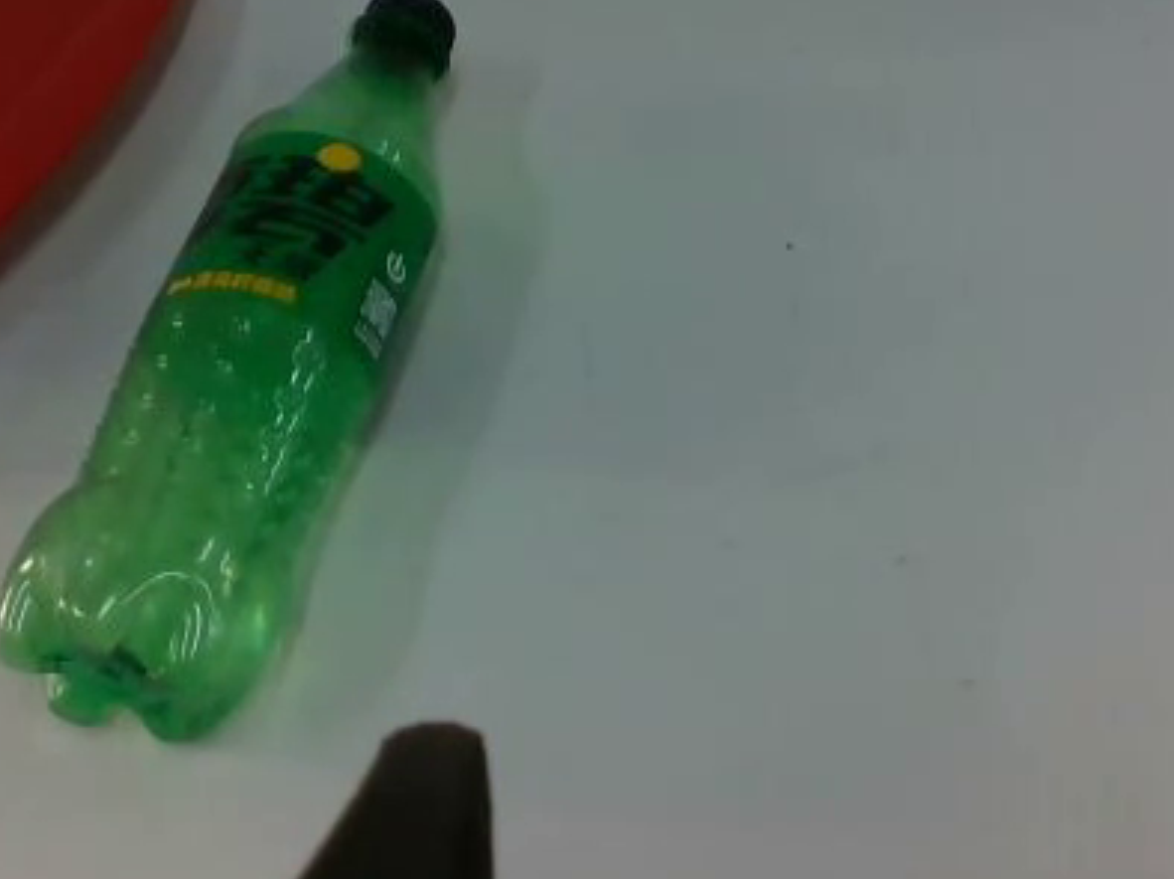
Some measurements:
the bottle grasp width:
61 millimeters
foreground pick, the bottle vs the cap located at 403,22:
the bottle
